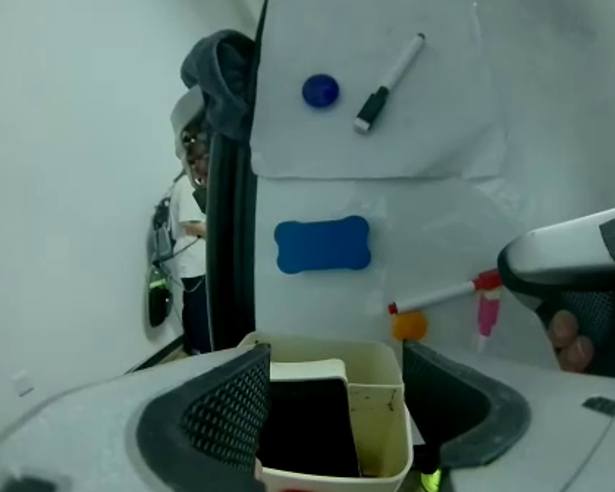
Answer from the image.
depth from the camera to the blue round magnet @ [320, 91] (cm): 15.1
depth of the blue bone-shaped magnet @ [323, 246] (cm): 16.0
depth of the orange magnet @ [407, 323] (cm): 16.2
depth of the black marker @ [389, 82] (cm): 14.2
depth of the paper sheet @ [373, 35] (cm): 14.2
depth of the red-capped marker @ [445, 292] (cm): 15.7
